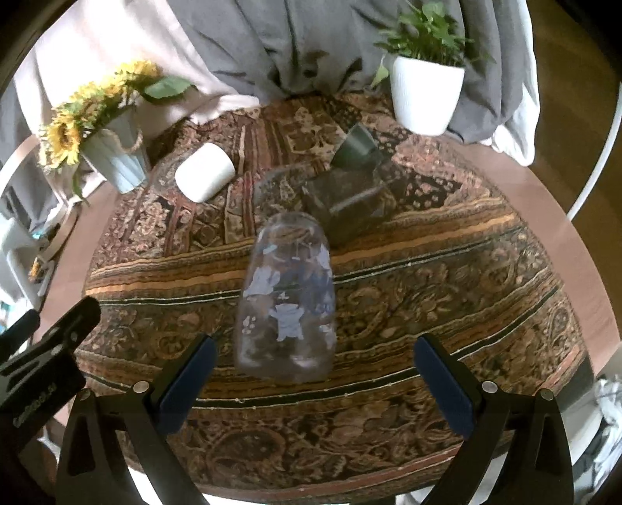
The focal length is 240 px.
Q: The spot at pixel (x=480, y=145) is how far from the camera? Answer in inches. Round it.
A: 14 inches.
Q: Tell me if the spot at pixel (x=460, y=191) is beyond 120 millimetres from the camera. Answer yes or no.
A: yes
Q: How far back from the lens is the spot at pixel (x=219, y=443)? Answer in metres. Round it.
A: 0.14 metres, roughly.
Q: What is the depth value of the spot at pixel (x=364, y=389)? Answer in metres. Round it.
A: The camera is 0.16 metres from the spot at pixel (x=364, y=389).
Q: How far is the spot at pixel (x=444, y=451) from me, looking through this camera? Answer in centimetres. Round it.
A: About 12 centimetres.
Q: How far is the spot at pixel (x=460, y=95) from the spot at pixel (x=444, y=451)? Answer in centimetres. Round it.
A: 54 centimetres
